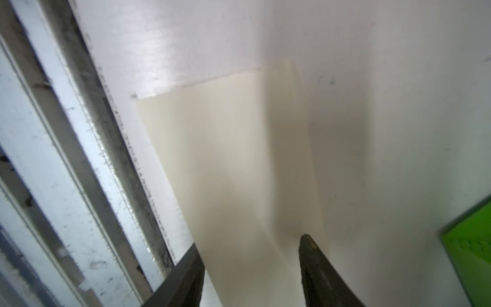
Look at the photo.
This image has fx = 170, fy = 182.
Prompt: Shift the hand to face the white receipt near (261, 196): how much over and up or down?
Response: Right: 0.5cm / up: 3.0cm

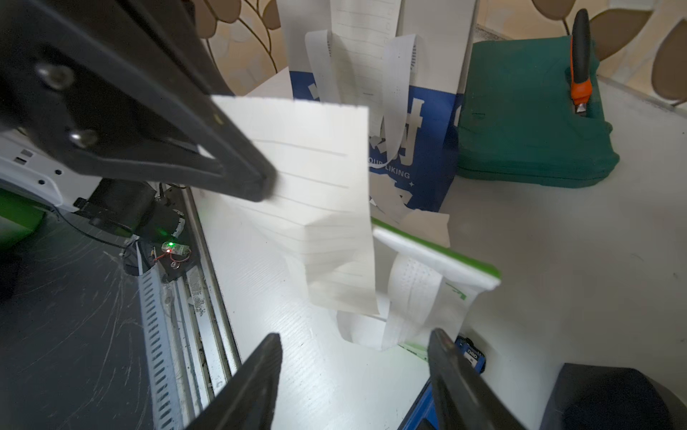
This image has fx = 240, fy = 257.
Prompt: Shift the hand to face the dark green case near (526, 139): how much over and up or down?
Response: Right: 23.8cm / up: 2.2cm

